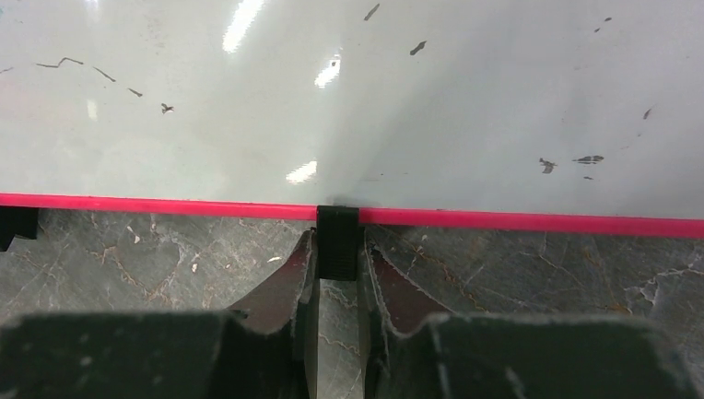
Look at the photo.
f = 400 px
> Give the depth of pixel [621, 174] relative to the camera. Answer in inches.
4.2 in.
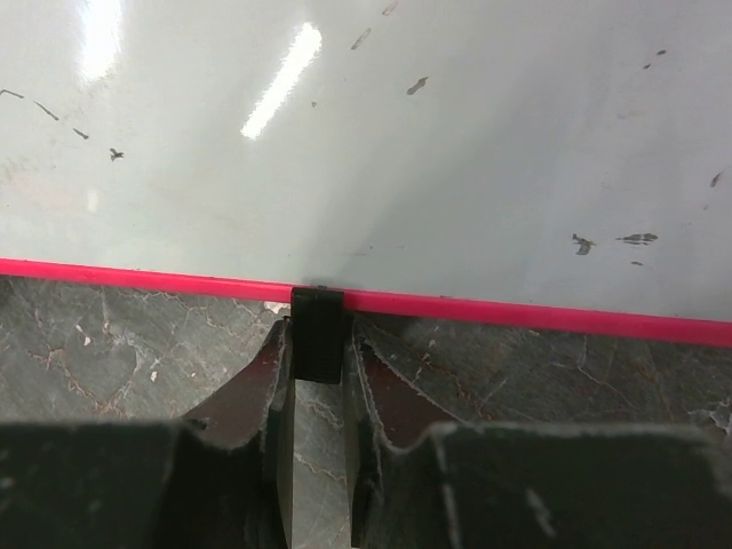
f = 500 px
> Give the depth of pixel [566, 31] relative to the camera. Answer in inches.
3.9 in.
